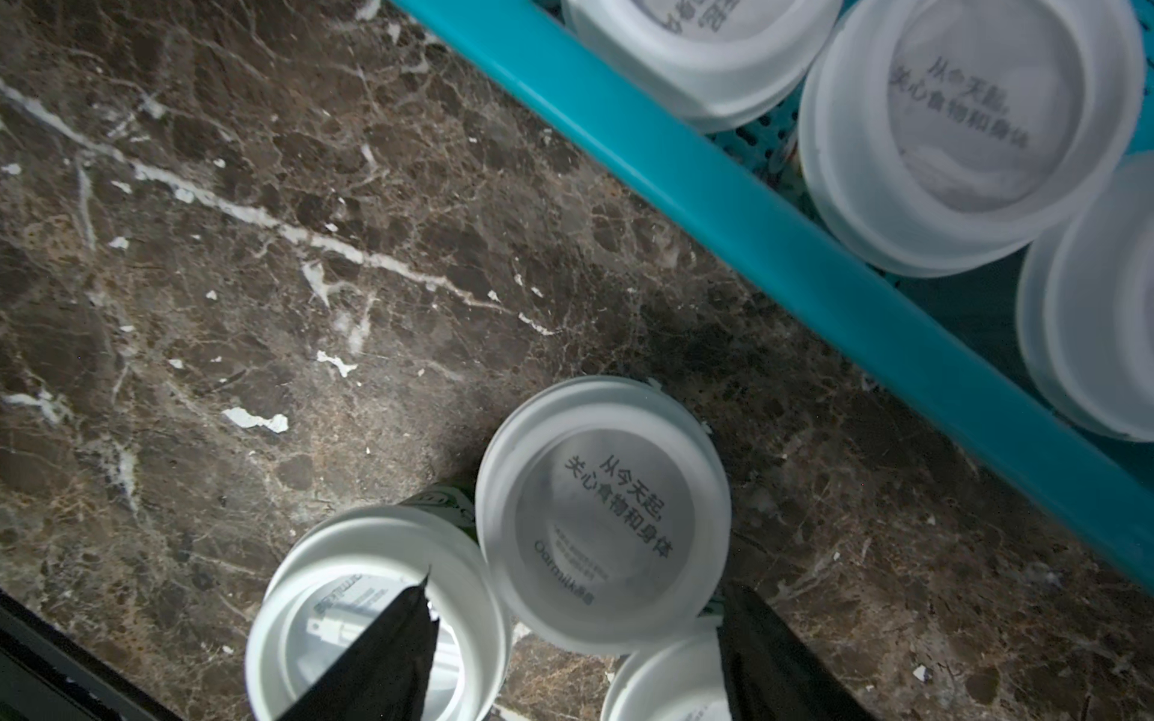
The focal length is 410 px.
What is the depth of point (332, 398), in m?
0.183
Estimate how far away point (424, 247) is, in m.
0.178
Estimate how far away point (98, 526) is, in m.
0.189
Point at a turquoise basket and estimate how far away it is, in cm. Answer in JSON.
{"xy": [743, 223], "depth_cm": 7.3}
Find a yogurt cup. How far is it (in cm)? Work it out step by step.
Position in the image: (603, 489)
Endpoints: (486, 559), (723, 470)
Size in the image = sqrt((723 - 486)^2 + (559 - 470)^2) = 253 px
True size ≈ 6.6 cm
Depth = focal length * true size / size in the image = 410 * 6.6 / 253 = 10.7 cm
